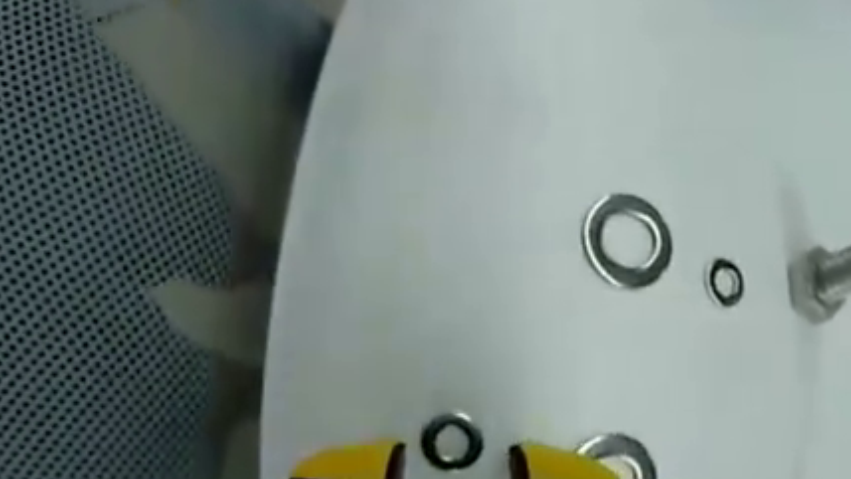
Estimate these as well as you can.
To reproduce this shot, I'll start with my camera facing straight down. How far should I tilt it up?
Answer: 20°
